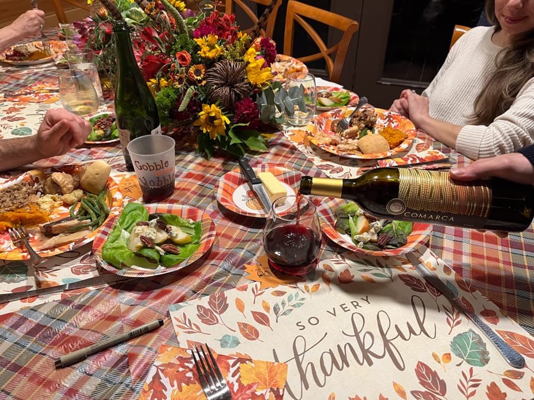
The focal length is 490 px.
Operator: How wide should I open the fingers to get around the stemless wine glass at (x=292, y=235), in m? No need to be exact.
Robot: 0.08 metres
Operator: What depth does the camera see the small paper plate at (x=160, y=269) at, in m? No need to be exact.
Robot: 0.68 metres
Operator: Range to the stemless wine glass at (x=292, y=235), in m? No need to be exact.
Robot: 0.69 metres
